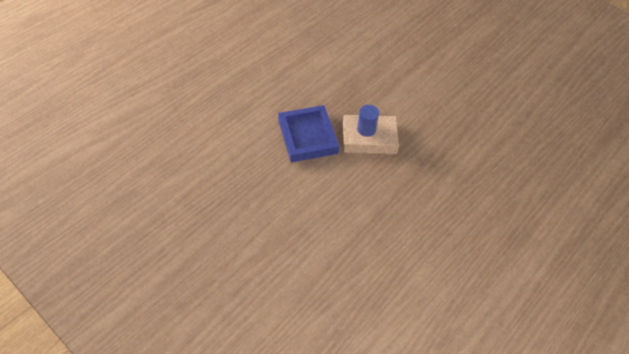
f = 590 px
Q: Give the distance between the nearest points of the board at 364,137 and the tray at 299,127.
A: 0.8 centimetres
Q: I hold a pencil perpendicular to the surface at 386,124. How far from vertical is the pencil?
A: 0 deg
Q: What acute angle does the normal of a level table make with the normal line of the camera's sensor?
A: 36 deg
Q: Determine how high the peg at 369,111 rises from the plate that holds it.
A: 3.6 centimetres
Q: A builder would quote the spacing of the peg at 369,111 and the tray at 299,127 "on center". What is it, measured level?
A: 8.3 centimetres
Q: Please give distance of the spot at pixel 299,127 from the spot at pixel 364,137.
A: 9.5 centimetres
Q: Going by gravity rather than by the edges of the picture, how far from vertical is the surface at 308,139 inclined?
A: 90 deg
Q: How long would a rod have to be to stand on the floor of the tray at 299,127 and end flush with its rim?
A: 0.8 centimetres
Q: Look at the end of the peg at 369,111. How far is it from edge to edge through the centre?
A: 2.8 centimetres
